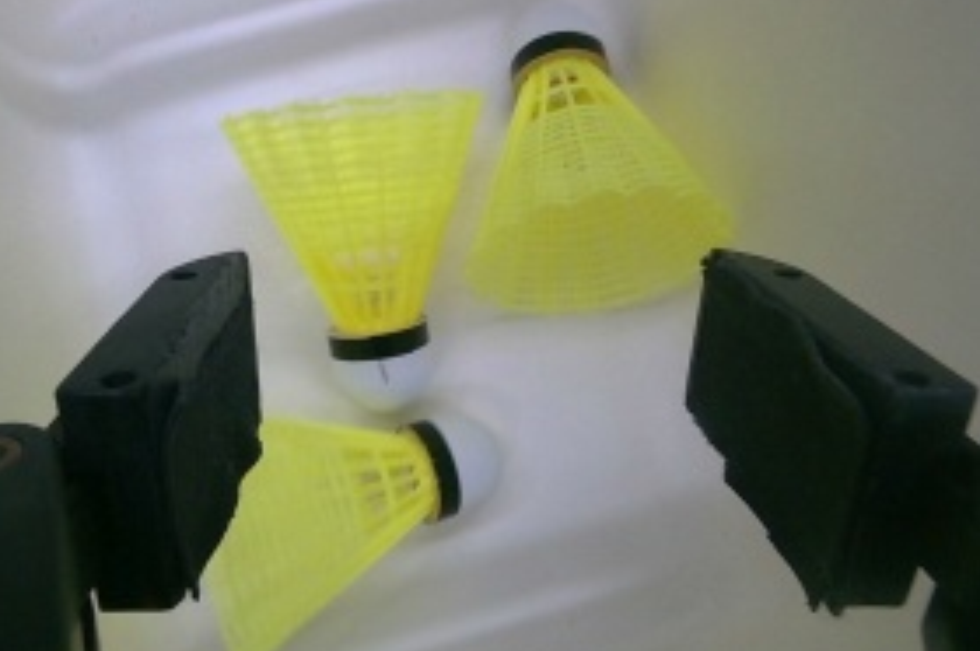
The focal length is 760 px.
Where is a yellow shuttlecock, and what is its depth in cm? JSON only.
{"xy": [600, 225], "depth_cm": 19.2}
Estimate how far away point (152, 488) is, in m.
0.076
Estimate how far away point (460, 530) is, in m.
0.215
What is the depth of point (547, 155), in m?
0.187
